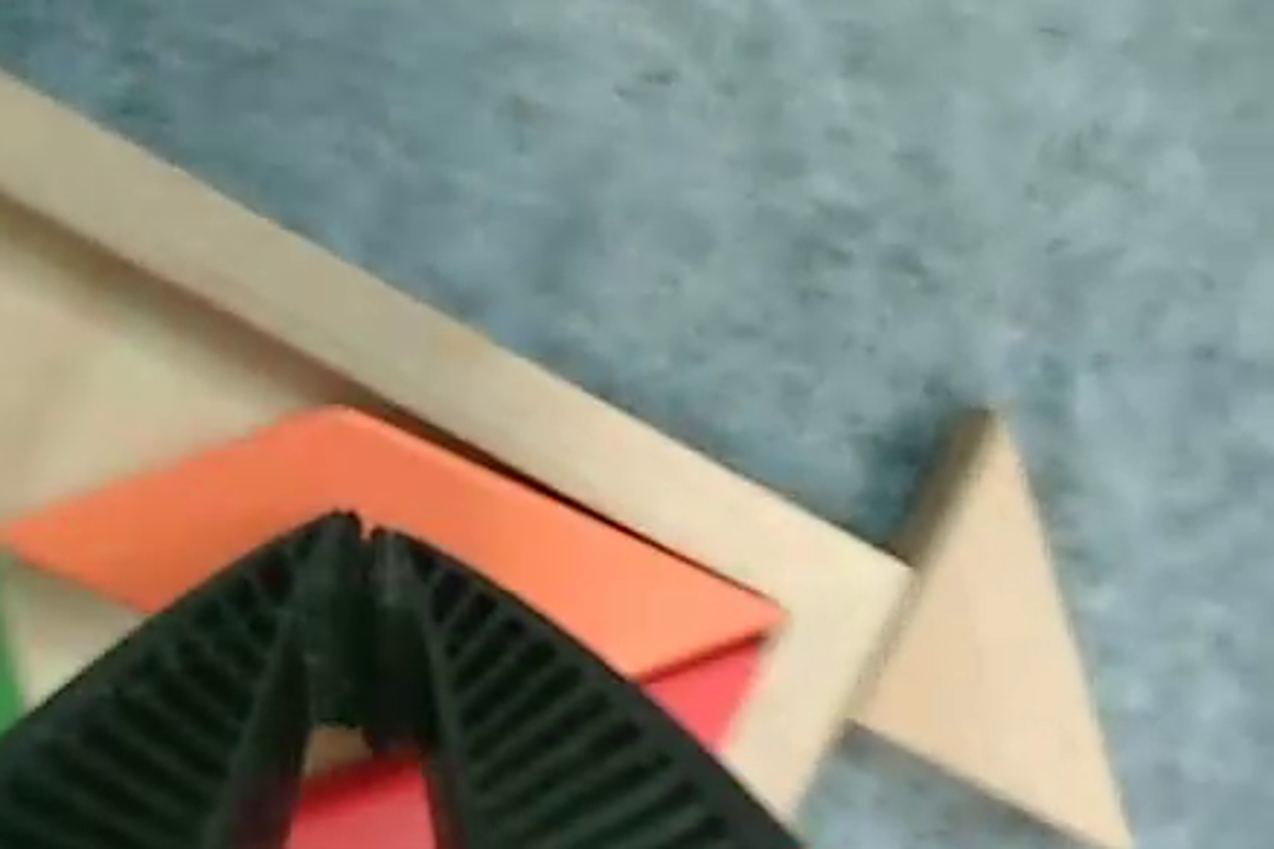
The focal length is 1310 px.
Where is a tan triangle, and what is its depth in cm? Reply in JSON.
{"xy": [978, 690], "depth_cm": 12.9}
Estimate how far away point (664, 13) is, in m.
0.14
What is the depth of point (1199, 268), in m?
0.14
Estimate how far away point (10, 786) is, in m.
0.09
